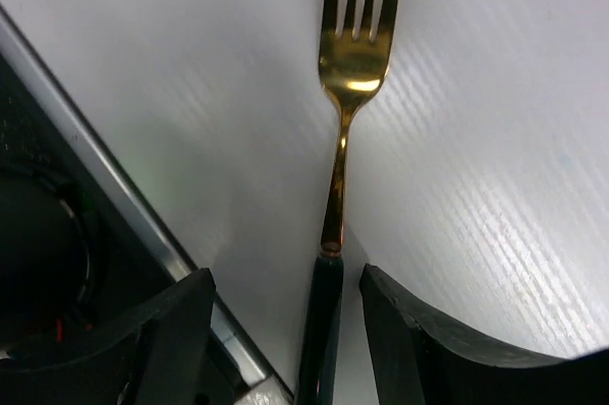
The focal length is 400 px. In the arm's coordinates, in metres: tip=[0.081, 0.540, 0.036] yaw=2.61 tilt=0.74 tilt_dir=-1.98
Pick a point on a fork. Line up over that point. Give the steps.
Fork: pixel (354, 56)
Spot straight below the gripper: (289, 272)
Error right in the picture ≈ 0.024 m
Error up in the picture ≈ 0.077 m
Picture right, in the arm's axes = (cos(yaw), sin(yaw)) = (cos(2.61), sin(2.61)) = (-0.862, 0.507)
Picture up, in the arm's axes = (-sin(yaw), cos(yaw)) = (-0.507, -0.862)
Move = error right · picture right + error up · picture up = 0.024 · (-0.862, 0.507) + 0.077 · (-0.507, -0.862) = (-0.060, -0.054) m
Target = tip + move = (0.081, 0.540) + (-0.060, -0.054) = (0.021, 0.486) m
Length of the move = √((-0.060)² + (-0.054)²) = 0.081 m
Lined up already (within 0.02 m)? 0.081 ≥ 0.02, so no
